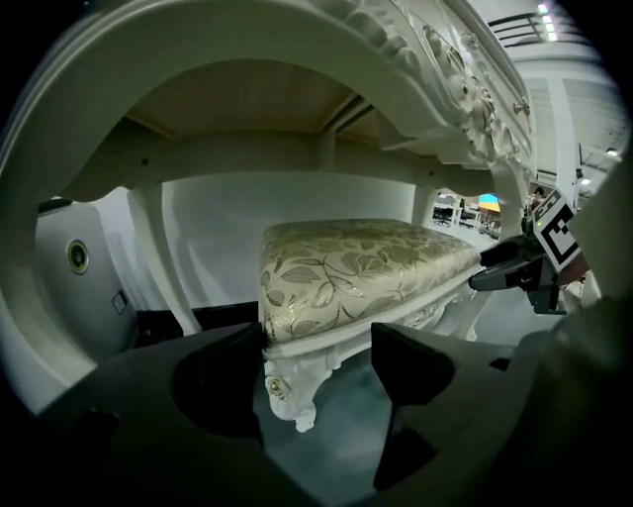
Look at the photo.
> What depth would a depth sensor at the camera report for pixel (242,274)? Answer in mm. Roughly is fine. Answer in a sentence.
Pixel (242,274) is at a depth of 466mm.
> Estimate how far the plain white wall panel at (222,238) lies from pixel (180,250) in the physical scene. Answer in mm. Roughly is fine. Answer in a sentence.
The distance separating pixel (180,250) and the plain white wall panel at (222,238) is roughly 147mm.
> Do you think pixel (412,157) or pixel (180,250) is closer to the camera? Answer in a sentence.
Between pixel (180,250) and pixel (412,157), the nearer to the camera turns out to be pixel (180,250).
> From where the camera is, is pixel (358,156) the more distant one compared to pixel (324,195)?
No.
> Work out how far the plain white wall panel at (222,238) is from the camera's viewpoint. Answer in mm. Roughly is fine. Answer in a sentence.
The distance from the camera to the plain white wall panel at (222,238) is 404mm.
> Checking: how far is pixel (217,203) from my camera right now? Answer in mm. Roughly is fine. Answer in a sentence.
In camera coordinates, pixel (217,203) has a depth of 364mm.
